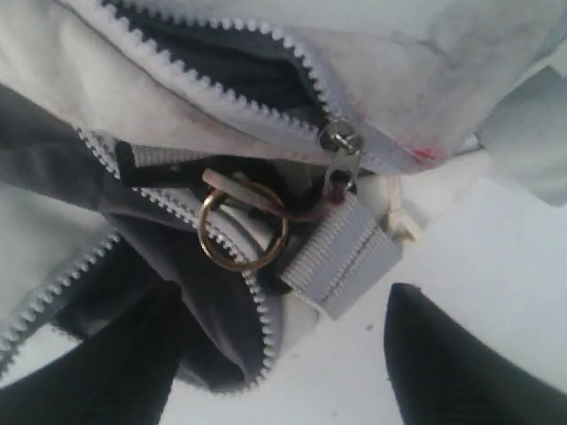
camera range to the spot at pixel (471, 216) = 0.245 metres
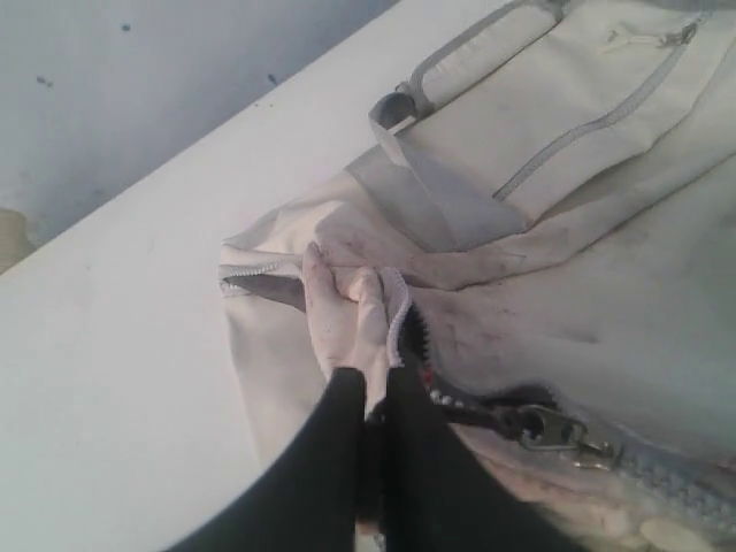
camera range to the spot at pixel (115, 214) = 0.523 metres
